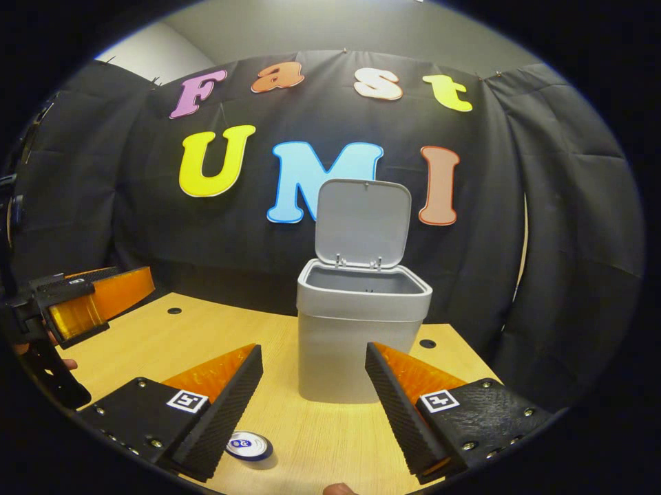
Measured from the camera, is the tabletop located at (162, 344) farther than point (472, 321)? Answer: no
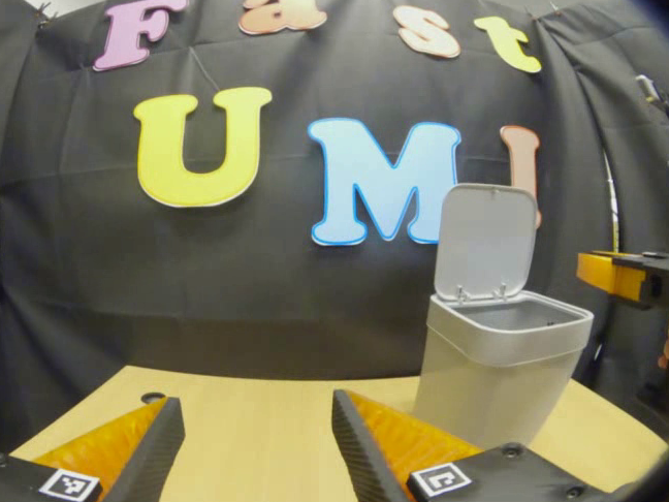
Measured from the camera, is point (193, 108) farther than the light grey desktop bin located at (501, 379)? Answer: yes
